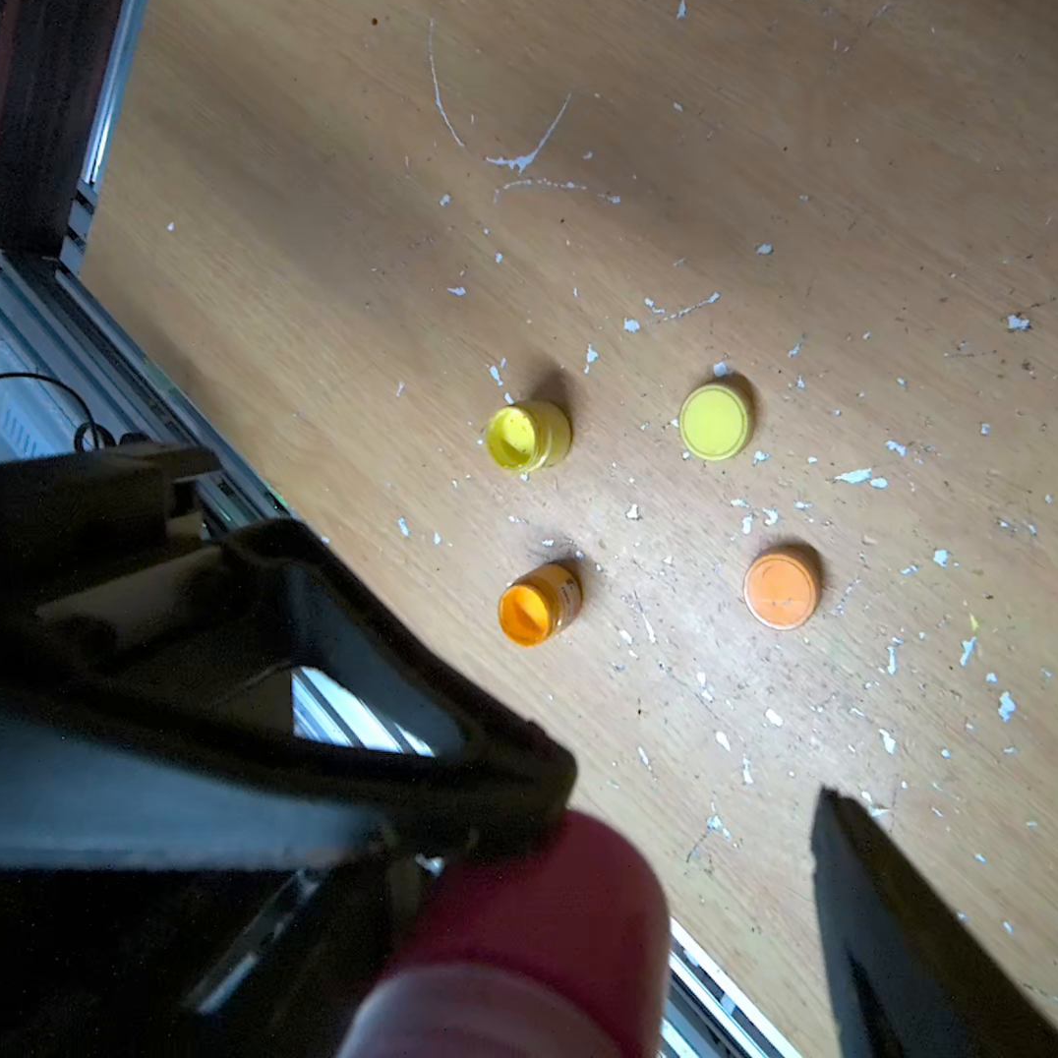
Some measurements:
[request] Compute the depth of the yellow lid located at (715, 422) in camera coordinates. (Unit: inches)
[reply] About 11.7 inches
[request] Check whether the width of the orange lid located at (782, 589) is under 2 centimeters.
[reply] No
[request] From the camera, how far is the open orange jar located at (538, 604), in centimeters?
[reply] About 32.3 centimeters
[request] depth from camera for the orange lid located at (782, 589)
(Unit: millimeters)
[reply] About 292 millimeters
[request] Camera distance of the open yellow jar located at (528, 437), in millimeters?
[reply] About 325 millimeters
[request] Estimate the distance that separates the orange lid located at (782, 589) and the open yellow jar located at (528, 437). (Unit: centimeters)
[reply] About 13.6 centimeters
